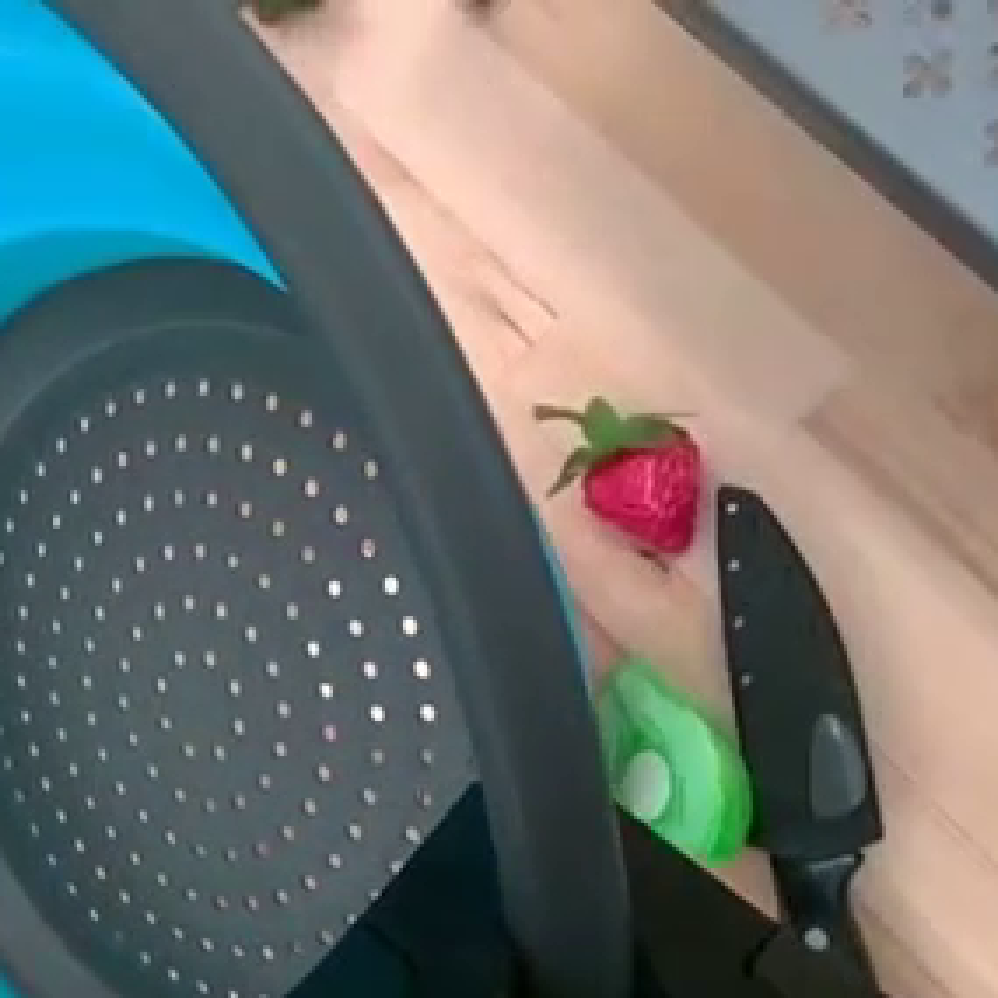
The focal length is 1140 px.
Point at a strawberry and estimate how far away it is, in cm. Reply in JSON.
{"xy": [632, 460], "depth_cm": 28.9}
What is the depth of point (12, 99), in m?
0.133
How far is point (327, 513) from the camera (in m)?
0.151
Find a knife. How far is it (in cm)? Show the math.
Pixel: (803, 747)
Edge pixels: (739, 742), (864, 723)
Span in pixels = √((864 − 739)² + (742 − 723)²) = 126 px
Physical span ≈ 3.1 cm
Distance from the camera = focal length × physical span / span in pixels = 1140 × 3.1 / 126 = 28.0 cm
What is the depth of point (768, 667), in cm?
29.4
